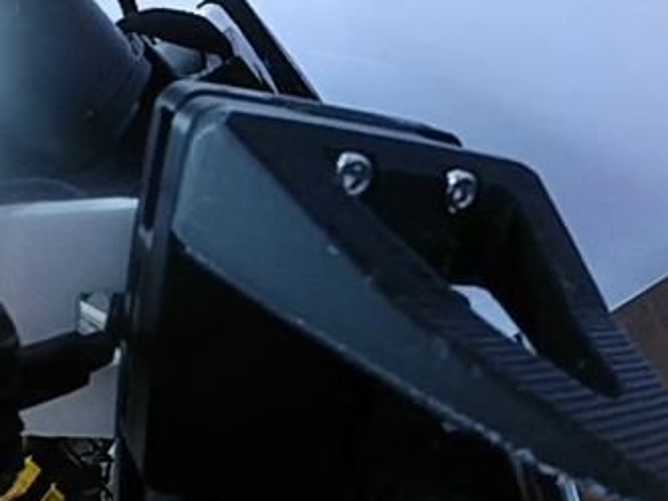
Q: The spot at (x=493, y=45) vs the spot at (x=313, y=124), which is nearer the lens?
A: spot at (x=313, y=124)
Q: Which is at less depth: the spot at (x=319, y=87) or the spot at (x=529, y=186)?
A: spot at (x=529, y=186)
Q: Where along the depth axis is the spot at (x=358, y=253), counting from the camera? Use centimeters.
A: 8.1
Q: Depth reading at the spot at (x=507, y=21)? Use centimeters.
A: 64.3
Q: Please compute the straight-line distance between the spot at (x=507, y=21) and the spot at (x=313, y=124). Use centimeters.
A: 60.4
Q: camera to the spot at (x=620, y=443) distance pls
Use centimeters.
A: 6.5
